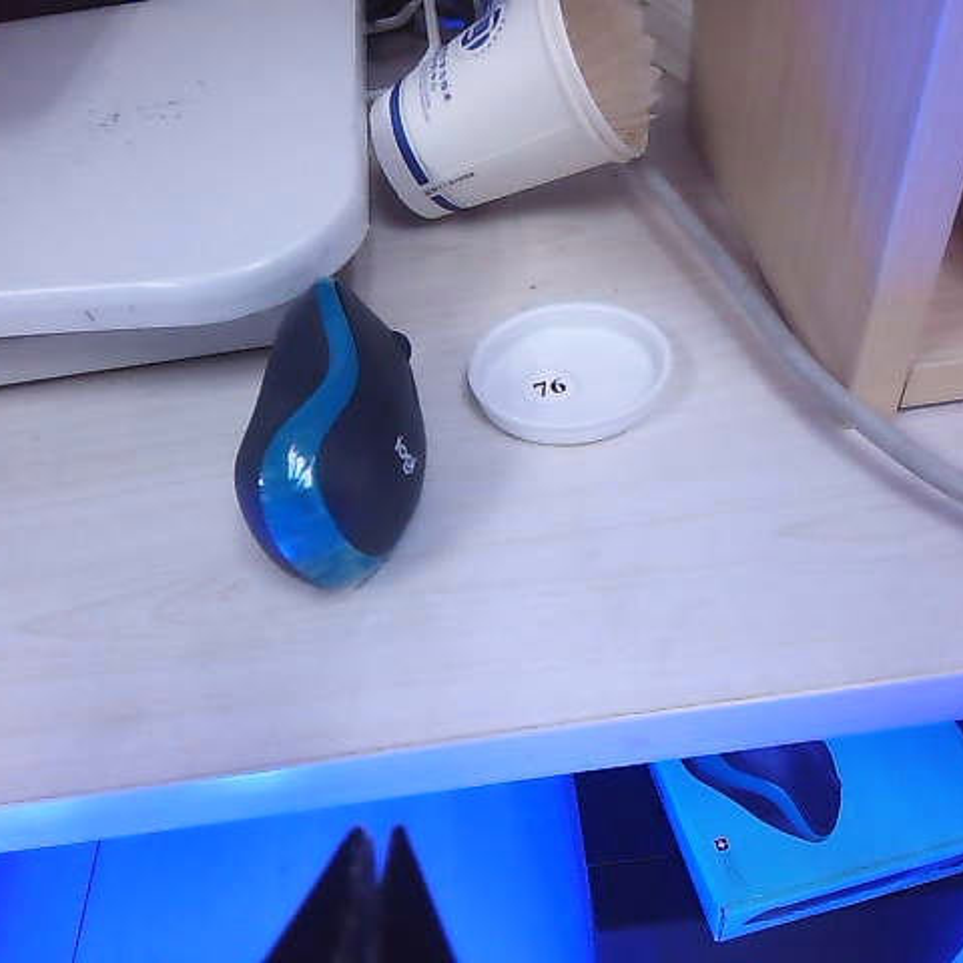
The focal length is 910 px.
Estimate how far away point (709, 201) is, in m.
0.376
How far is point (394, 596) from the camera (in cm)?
25.8
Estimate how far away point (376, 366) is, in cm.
25.1
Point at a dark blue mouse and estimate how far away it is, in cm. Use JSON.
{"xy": [334, 452], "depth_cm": 22.9}
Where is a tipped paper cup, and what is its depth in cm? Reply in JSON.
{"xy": [508, 91], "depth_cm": 32.6}
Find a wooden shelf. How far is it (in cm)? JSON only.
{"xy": [859, 181], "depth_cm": 24.1}
